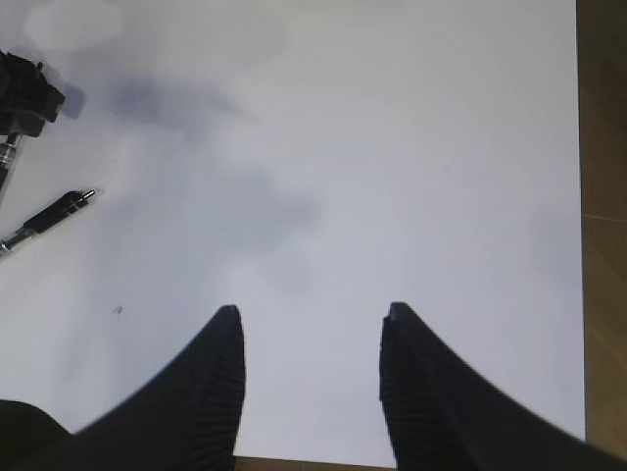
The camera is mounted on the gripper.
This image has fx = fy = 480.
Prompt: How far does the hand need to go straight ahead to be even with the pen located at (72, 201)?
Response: 26cm from the fingertips.

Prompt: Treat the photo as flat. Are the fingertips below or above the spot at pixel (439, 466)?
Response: The fingertips appear above the spot at pixel (439, 466) in the photo.

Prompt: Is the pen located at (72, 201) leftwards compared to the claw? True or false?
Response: True.

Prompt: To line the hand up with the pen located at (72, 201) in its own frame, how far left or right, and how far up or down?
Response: Move 18cm to the left and 7cm down.

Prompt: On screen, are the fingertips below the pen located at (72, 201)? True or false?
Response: True.

